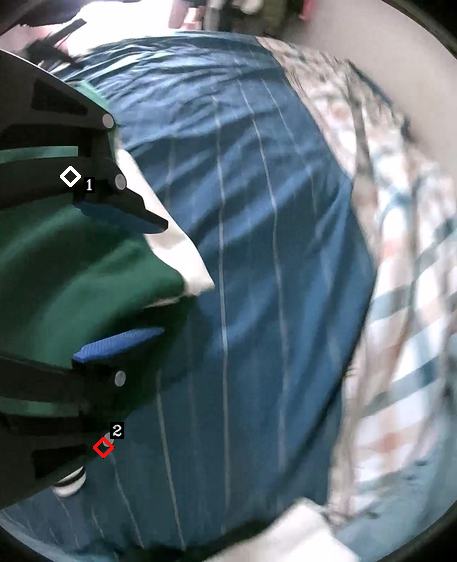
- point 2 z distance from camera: 0.061 m
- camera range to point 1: 0.052 m
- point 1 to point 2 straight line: 0.105 m
